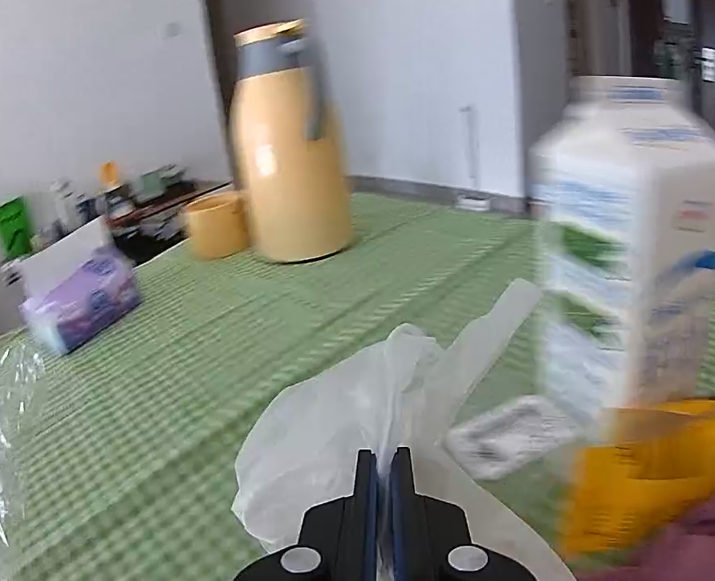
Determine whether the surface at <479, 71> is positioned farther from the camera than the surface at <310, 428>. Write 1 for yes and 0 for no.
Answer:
1
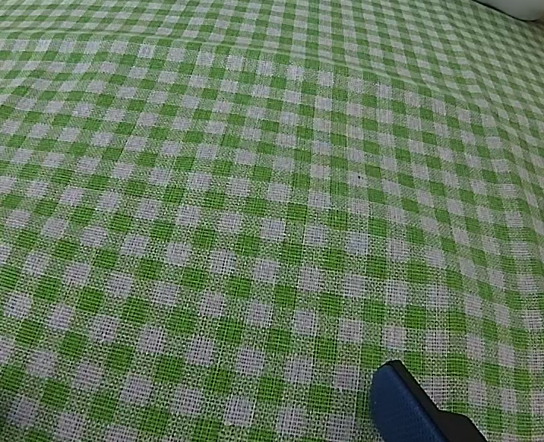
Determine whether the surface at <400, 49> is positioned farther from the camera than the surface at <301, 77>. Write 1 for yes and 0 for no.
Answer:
1
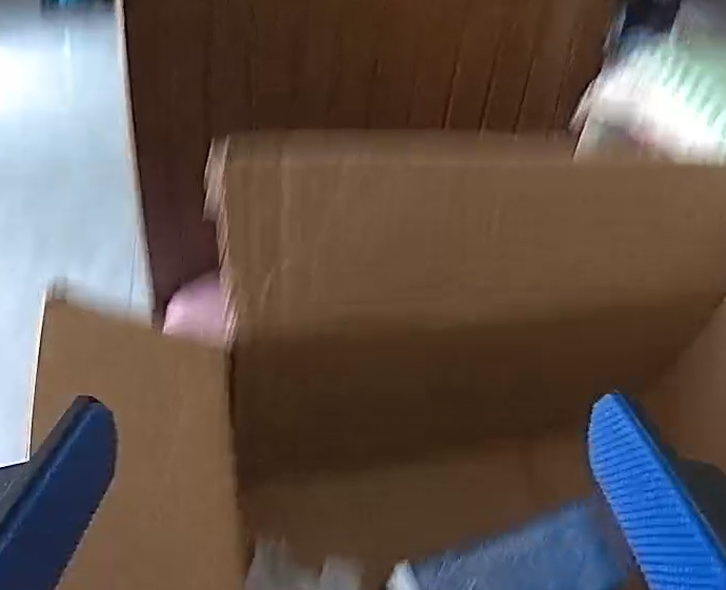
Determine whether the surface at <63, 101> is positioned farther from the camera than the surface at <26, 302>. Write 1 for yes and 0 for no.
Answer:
1
